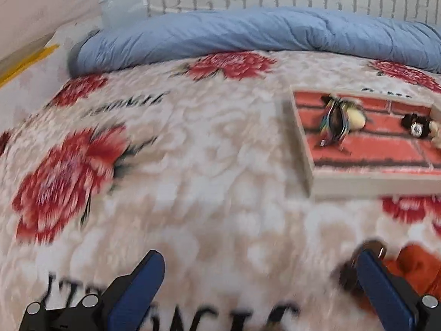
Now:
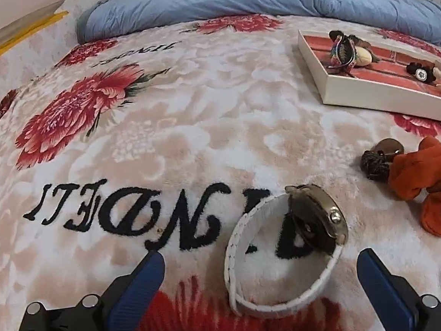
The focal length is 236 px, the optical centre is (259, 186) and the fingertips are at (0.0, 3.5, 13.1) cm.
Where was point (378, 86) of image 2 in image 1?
[368, 179]
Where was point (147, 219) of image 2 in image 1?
out of view
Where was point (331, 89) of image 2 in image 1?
[318, 185]
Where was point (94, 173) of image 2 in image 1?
[93, 276]
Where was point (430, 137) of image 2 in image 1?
[415, 242]
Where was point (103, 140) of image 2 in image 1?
[96, 235]
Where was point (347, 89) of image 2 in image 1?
[334, 184]
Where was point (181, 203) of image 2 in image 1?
[177, 320]
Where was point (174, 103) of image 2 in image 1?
[161, 197]
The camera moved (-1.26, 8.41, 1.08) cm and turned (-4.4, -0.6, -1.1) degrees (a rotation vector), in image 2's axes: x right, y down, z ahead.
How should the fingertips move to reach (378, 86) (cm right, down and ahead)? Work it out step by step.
Same point in image 1: (368, 179)
Lens distortion: too large to triangulate
Depth by eye ~ 21.2 cm
Right of the camera ~ 12.8 cm
Down from the camera ~ -10.7 cm
From the fingertips = (right, down, depth) - fingertips = (12.8, -10.7, 21.2) - (0.0, 3.5, 13.1) = (12.8, -14.2, 8.1) cm
Between the fingers? no
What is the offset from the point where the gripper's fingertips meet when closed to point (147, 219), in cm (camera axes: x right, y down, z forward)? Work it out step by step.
Same point in image 1: out of view, so can't triangulate
Depth by eye ~ 14.9 cm
Right of the camera ~ -7.7 cm
Down from the camera ~ 2.3 cm
From the fingertips = (right, down, depth) - fingertips = (-7.7, 2.3, 14.9) - (0.0, 3.5, 13.1) = (-7.7, -1.2, 1.8) cm
Between the fingers? no
